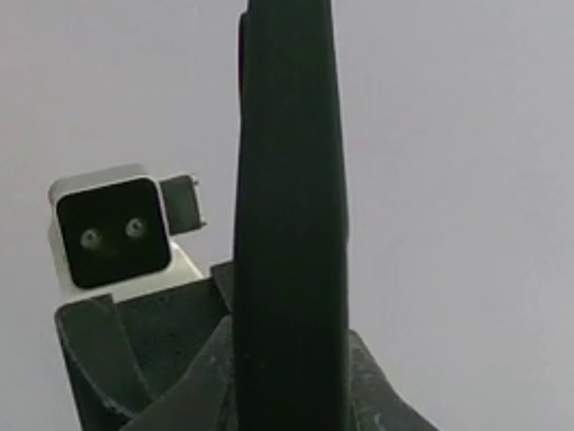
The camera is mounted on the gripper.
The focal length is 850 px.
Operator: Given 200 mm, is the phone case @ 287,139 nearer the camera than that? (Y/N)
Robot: Y
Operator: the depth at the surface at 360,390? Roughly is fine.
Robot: 109 mm
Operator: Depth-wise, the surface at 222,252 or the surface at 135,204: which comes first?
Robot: the surface at 135,204
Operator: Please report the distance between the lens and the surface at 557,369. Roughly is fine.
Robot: 813 mm
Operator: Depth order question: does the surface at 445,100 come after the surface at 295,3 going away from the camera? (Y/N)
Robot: Y
